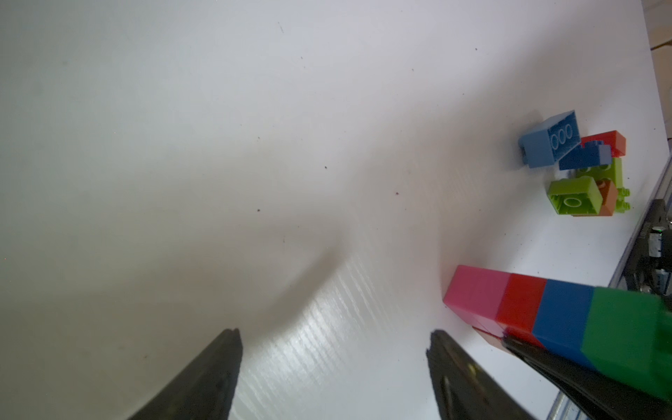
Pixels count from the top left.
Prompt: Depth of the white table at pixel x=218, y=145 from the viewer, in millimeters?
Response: 111

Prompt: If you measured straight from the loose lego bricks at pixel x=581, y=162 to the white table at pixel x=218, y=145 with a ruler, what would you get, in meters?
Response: 0.342

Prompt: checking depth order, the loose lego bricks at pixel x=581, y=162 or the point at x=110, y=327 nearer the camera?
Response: point at x=110, y=327

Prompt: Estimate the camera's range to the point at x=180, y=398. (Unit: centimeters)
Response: 6.1

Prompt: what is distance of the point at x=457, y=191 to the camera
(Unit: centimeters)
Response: 18.2

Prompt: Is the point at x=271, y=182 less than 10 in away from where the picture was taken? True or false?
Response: true

